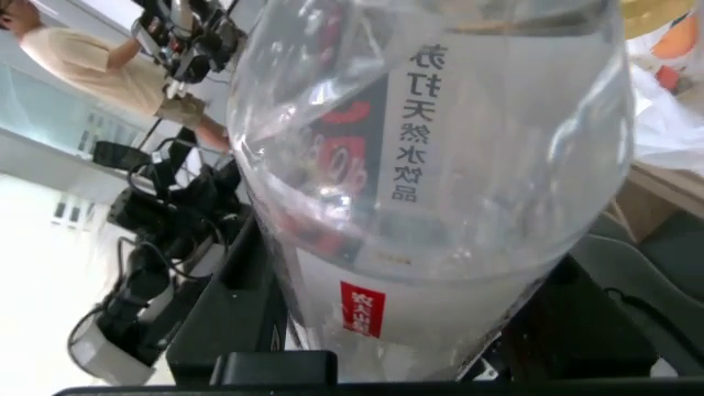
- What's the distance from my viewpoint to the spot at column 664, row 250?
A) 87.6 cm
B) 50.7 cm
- A
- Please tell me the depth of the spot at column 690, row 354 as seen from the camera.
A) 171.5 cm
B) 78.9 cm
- B
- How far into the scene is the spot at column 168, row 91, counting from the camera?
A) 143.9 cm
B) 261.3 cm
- A
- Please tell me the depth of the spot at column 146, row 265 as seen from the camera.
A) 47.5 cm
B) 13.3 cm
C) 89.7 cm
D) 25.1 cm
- A
